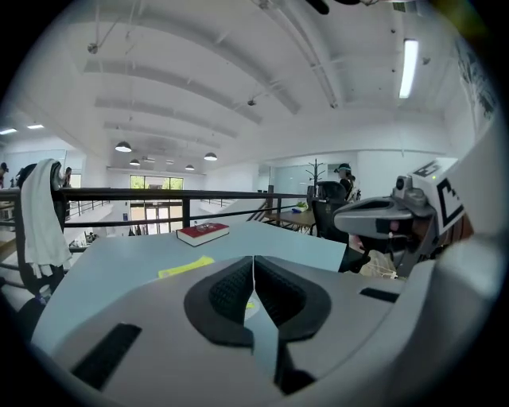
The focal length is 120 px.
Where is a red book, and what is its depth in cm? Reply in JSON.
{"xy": [202, 233], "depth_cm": 58.8}
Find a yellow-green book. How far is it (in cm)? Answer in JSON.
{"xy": [184, 267], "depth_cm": 33.4}
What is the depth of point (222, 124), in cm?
424.0
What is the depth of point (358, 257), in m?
0.82
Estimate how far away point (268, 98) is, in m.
2.75
